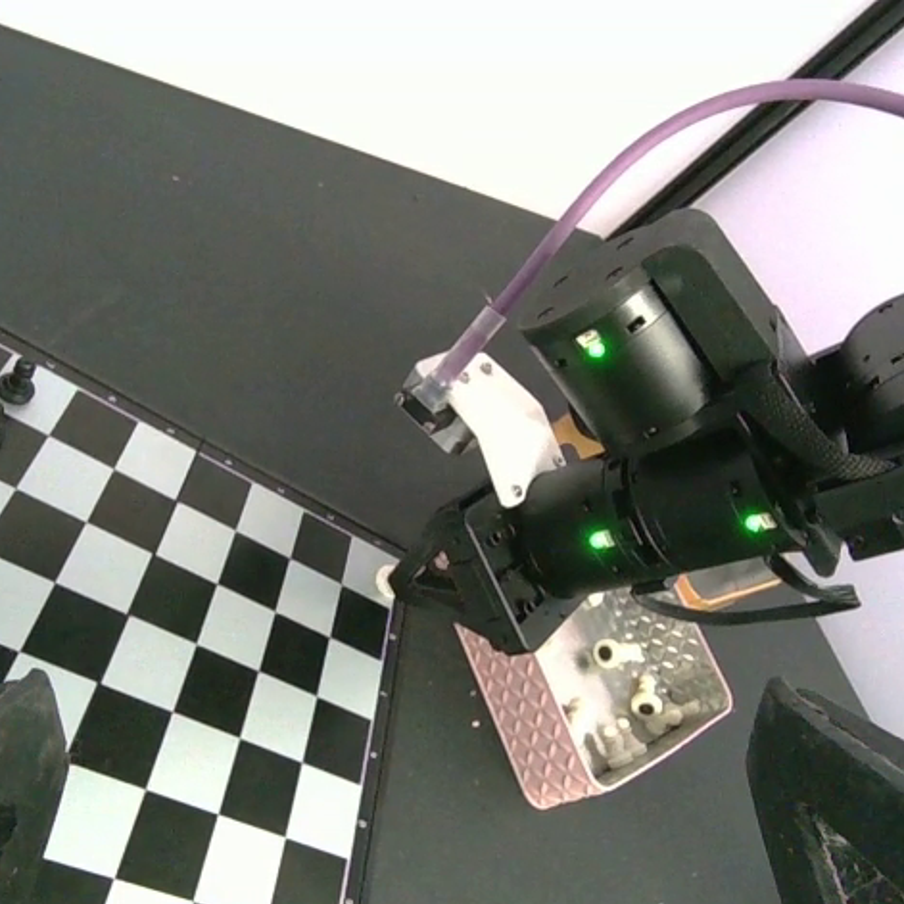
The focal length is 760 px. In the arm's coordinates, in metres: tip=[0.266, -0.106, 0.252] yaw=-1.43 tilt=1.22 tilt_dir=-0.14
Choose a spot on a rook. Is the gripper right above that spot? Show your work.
Rook: at (386, 578)
Going straight down, the gripper lands: below the picture
Gap right in the picture: about 0.146 m
Gap up in the picture: about 0.177 m
Picture right, in the arm's axes = (cos(yaw), sin(yaw)) = (cos(-1.43), sin(-1.43)) = (0.140, -0.990)
Picture up, in the arm's axes = (-sin(yaw), cos(yaw)) = (0.990, 0.140)
Move = gap right * picture right + gap up * picture up = 0.146 * (0.140, -0.990) + 0.177 * (0.990, 0.140) = (0.196, -0.120) m
Goal = tip + move = (0.266, -0.106) + (0.196, -0.120) = (0.462, -0.226) m
Distance to move = sqrt(0.196^2 + (-0.120)^2) = 0.230 m
Lined up (within 0.02 m)? 0.230 >= 0.02, so no
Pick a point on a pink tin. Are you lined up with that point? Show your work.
Pink tin: at (536, 739)
Going straight down, the gripper lands: below the picture
Gap right in the picture: about 0.245 m
Gap up in the picture: about 0.108 m
Picture right, in the arm's axes = (cos(yaw), sin(yaw)) = (cos(-1.43), sin(-1.43)) = (0.140, -0.990)
Picture up, in the arm's axes = (-sin(yaw), cos(yaw)) = (0.990, 0.140)
Move = gap right * picture right + gap up * picture up = 0.245 * (0.140, -0.990) + 0.108 * (0.990, 0.140) = (0.141, -0.227) m
Goal = tip + move = (0.266, -0.106) + (0.141, -0.227) = (0.407, -0.333) m
Distance to move = sqrt(0.141^2 + (-0.227)^2) = 0.267 m
Lined up (within 0.02 m)? 0.267 >= 0.02, so no
